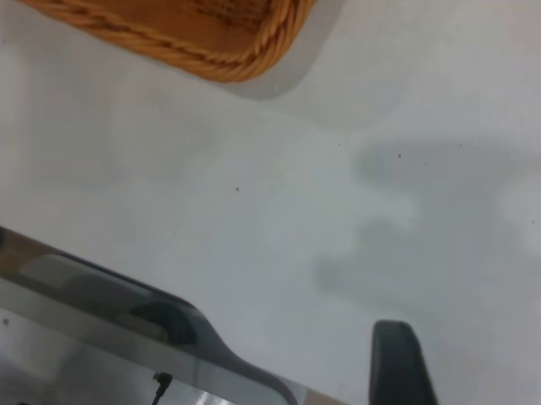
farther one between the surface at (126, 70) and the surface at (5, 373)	The surface at (5, 373)
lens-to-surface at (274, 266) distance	39 cm
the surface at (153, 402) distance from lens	71 cm
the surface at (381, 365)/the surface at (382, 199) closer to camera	The surface at (381, 365)
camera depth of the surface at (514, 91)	37 cm
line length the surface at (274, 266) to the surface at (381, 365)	29 cm
